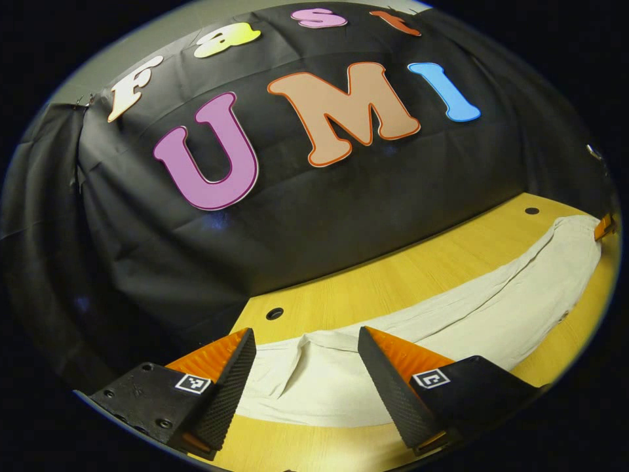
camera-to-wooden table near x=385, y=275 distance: 20 inches.
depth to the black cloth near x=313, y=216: 21 inches.
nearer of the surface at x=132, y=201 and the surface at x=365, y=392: The surface at x=365, y=392.
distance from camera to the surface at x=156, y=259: 21 inches.
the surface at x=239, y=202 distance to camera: 20 inches.
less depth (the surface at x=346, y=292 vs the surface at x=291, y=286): The surface at x=346, y=292.
